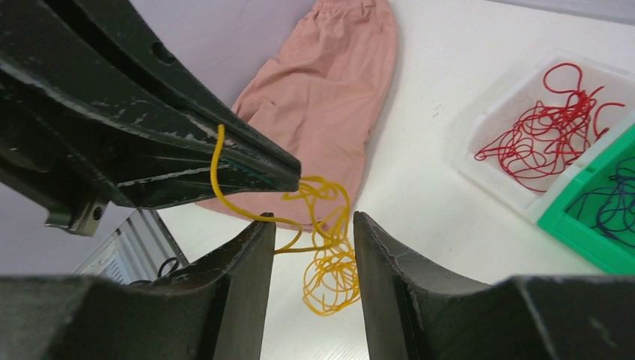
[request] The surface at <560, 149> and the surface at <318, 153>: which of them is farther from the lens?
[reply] surface at <318, 153>
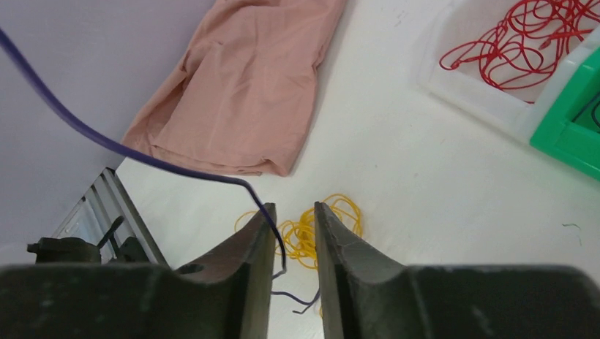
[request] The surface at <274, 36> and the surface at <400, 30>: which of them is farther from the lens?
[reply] surface at <274, 36>
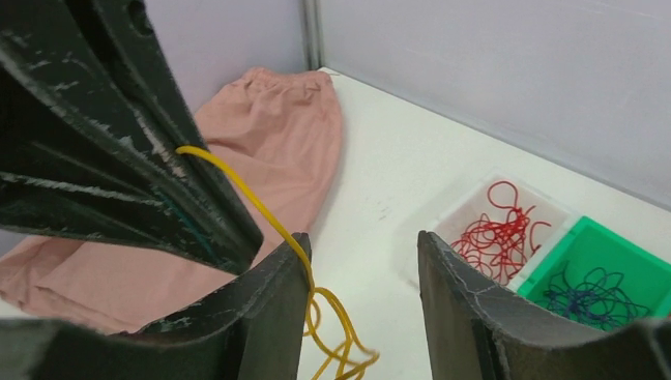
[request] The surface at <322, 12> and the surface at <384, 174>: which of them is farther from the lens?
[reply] surface at <322, 12>
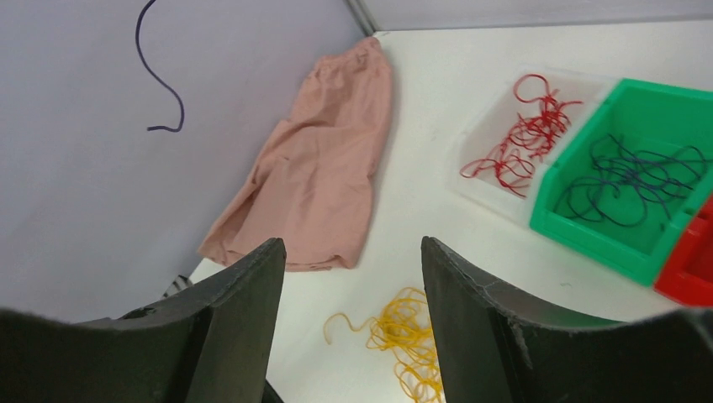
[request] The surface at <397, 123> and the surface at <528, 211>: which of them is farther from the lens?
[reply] surface at <397, 123>
